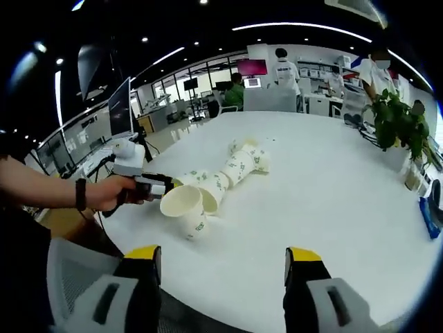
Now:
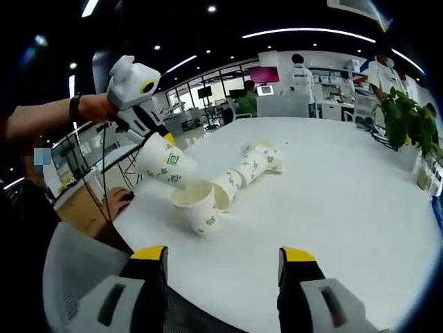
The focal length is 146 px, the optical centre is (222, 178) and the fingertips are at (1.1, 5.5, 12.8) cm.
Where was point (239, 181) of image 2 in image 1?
[227, 184]
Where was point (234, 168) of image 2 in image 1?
[221, 170]
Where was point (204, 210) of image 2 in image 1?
[193, 217]
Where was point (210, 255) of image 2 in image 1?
[201, 259]
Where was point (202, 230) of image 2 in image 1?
[192, 235]
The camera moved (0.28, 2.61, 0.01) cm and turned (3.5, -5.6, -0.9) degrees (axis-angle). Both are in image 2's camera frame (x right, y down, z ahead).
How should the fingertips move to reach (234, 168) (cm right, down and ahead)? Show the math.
Match in image 1: (221, 170)
Lens distortion: small
With the camera's turn undone = (221, 170) rotated by (-3.5, 5.6, 0.9) degrees = (235, 179)
Parallax in y = 179 - 168 = 11 px
Pixels from centre = 179 - 178 = 1 px
Depth = (focal length · move down - pixels from centre · move ahead) / parallax = (146 · 2.61 - 1 · 0.01) / 11 = (381.06 - 0.01) / 11 = 381.05 / 11 = 34.6 cm
Right of the camera = (x - centre x) · depth / focal length = (234 - 222) · 34.6 / 146 = 2.8 cm
Down from the camera = (y - centre y) · depth / focal length = (168 - 178) · 34.6 / 146 = -2.4 cm
Offset = (right, down, depth) - fingertips = (2.8, -2.4, 34.6) - (1.1, 5.5, 12.8) = (1.7, -7.9, 21.8) cm
Between the fingers? no
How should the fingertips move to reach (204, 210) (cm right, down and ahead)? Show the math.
Match in image 1: (193, 217)
Lens distortion: small
With the camera's turn undone = (193, 217) rotated by (-3.5, 5.6, 0.9) degrees = (207, 226)
Parallax in y = 226 - 210 = 16 px
Pixels from centre = 226 - 178 = 48 px
Depth = (focal length · move down - pixels from centre · move ahead) / parallax = (146 · 2.61 - 48 · 0.01) / 16 = (381.06 - 0.48) / 16 = 380.58 / 16 = 23.8 cm
Right of the camera = (x - centre x) · depth / focal length = (204 - 222) · 23.8 / 146 = -2.9 cm
Down from the camera = (y - centre y) · depth / focal length = (210 - 178) · 23.8 / 146 = 5.2 cm
Offset = (right, down, depth) - fingertips = (-2.9, 5.2, 23.8) - (1.1, 5.5, 12.8) = (-4.0, -0.3, 11.0) cm
Between the fingers? no
